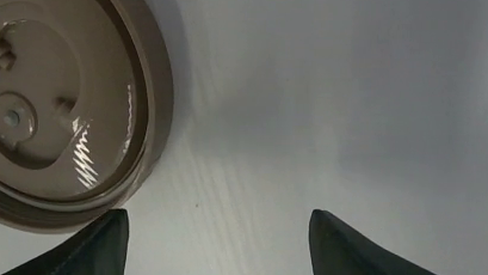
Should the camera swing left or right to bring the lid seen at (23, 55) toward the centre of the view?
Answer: left
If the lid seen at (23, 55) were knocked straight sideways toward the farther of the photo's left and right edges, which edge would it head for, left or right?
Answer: right
